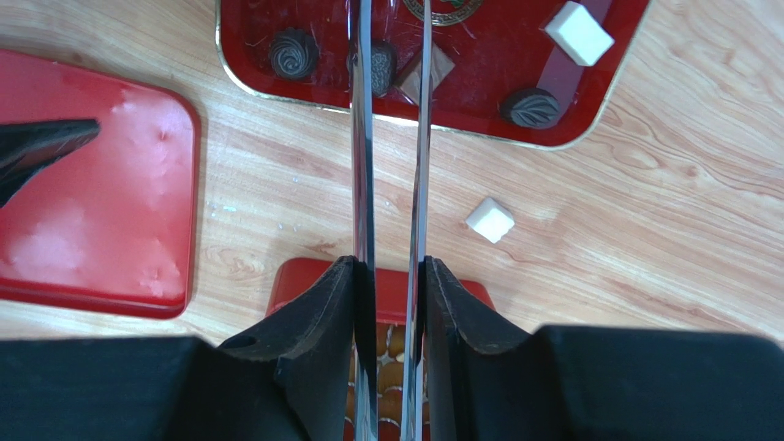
**Which edge should a side-to-side scan start from, right or left, if the dark swirl is meant to come ahead of the white cube at pixel column 579, row 33?**
Left.

**Panning a tight window horizontally from the white cube at pixel column 579, row 33 toward the dark swirl: is that a pan to the right or left?**
Left.

